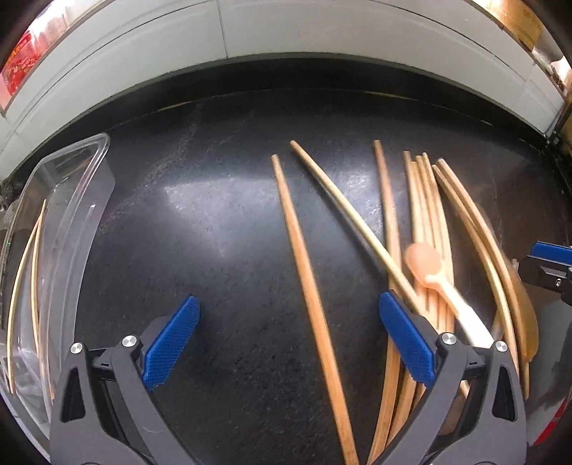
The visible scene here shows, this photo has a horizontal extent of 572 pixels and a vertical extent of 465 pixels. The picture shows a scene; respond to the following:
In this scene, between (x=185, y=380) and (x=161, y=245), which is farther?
(x=161, y=245)

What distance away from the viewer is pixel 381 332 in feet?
0.341

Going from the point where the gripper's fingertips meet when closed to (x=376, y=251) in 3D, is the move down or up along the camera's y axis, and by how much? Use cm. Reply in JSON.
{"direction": "up", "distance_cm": 2.4}

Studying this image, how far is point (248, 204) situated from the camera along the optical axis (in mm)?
138

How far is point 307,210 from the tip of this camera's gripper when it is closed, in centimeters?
5.1

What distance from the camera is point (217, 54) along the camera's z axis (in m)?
0.160

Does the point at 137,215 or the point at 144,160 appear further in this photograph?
the point at 144,160

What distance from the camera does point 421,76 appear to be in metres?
0.165

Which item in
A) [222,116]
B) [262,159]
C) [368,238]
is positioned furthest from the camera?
[222,116]

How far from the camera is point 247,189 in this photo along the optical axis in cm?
14.2

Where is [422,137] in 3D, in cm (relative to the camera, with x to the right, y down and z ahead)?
(13.0, -9.2, 16.7)

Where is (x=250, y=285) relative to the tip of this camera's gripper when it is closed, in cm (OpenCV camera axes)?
(-2.0, -0.6, -1.4)

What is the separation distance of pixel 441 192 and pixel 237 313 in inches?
6.62

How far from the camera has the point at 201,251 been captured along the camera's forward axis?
125mm

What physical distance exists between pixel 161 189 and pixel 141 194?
0.78 inches

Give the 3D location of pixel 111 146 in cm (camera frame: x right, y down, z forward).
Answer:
(-20.1, -9.8, 17.7)

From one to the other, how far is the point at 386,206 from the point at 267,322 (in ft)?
0.336

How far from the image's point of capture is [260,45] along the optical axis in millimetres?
157

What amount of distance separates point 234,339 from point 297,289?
0.143 feet

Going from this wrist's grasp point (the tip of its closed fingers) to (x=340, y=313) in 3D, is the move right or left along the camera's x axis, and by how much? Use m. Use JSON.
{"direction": "right", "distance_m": 0.029}

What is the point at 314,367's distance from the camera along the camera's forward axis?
0.322ft

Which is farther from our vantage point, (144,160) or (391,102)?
(391,102)

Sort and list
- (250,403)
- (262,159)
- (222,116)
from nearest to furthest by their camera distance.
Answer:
1. (250,403)
2. (262,159)
3. (222,116)

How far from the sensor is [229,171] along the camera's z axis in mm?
149

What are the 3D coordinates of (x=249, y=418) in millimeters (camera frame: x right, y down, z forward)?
(-20, 100, 86)

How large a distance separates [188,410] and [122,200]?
16.3cm
